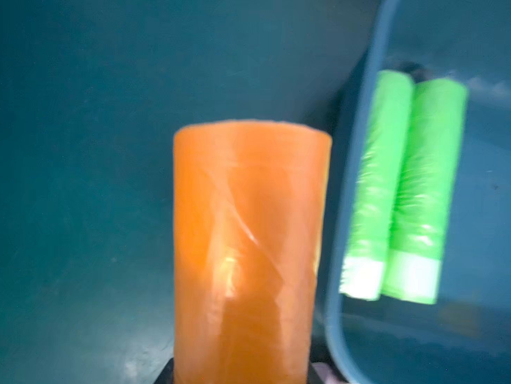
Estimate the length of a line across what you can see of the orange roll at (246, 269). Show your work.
True size ≈ 4.0 cm
Edge pixels: (175, 269), (317, 270)
Size in the image = √((317 − 175)² + (270 − 269)²) = 142 px
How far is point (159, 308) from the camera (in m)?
0.20
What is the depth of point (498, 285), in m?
0.21
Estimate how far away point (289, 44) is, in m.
0.20
